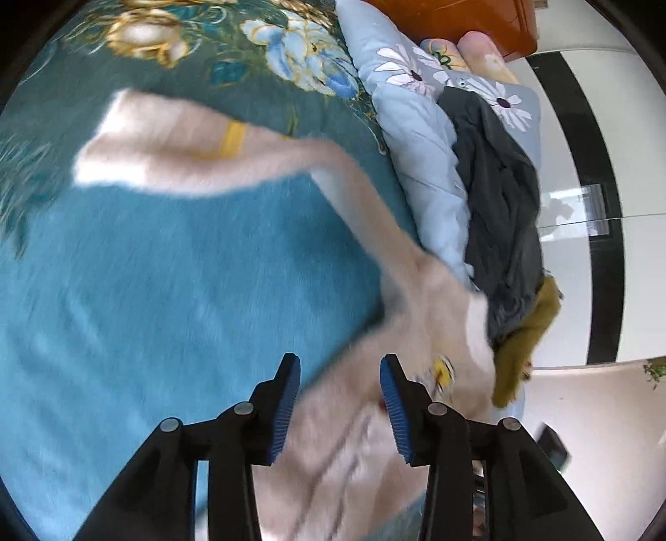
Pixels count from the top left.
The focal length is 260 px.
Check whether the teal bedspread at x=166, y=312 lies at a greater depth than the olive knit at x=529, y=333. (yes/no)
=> No
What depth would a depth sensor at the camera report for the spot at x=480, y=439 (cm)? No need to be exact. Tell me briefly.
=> That's 7 cm.
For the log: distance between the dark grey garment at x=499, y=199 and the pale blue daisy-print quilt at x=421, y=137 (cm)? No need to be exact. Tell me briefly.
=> They're about 20 cm apart.
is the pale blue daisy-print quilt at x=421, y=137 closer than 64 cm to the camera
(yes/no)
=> Yes
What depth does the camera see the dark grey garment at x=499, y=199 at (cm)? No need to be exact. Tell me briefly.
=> Close to 38 cm.
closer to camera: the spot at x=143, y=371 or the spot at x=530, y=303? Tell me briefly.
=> Closer: the spot at x=143, y=371
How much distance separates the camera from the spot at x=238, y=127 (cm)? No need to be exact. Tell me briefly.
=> I'd say 16 cm.
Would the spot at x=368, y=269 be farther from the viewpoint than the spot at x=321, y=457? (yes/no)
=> Yes
